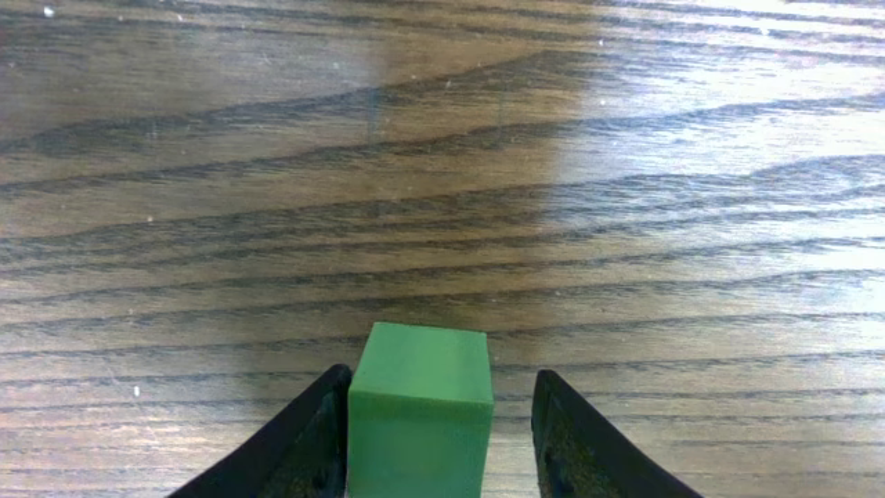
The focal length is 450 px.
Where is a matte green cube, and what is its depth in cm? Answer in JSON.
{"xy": [419, 399], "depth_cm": 8.0}
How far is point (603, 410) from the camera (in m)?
0.109
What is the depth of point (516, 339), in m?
0.104
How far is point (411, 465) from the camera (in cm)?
8.4
